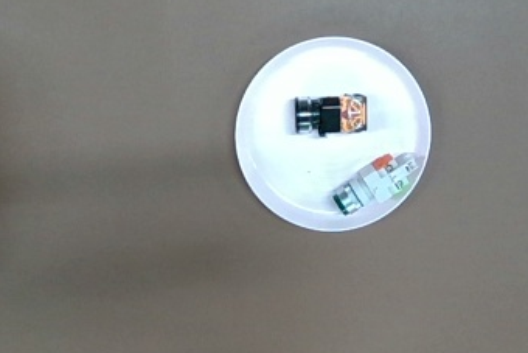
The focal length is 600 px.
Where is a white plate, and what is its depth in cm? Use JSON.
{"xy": [292, 168], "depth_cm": 59.2}
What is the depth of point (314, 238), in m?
0.608
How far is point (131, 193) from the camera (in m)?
0.605
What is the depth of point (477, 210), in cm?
59.7
